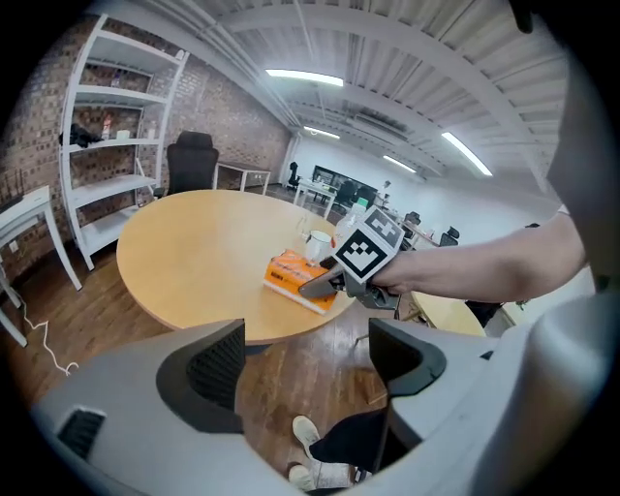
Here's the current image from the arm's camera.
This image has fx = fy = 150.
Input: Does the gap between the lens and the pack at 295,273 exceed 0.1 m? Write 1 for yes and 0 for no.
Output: 1
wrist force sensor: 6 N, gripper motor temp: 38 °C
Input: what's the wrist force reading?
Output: The wrist force sensor reads 6 N.
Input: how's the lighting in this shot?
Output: The room is brightly lit by strip lights on the ceiling.
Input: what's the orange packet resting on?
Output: The orange packet is on the rounded wooden table.
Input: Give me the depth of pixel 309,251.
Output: 0.45 m
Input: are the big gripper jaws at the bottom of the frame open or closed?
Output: Open, with a gap between them
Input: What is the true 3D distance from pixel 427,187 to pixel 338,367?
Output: 6.17 m
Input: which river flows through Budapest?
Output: The Danube
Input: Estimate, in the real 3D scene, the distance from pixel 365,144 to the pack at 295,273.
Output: 6.19 m
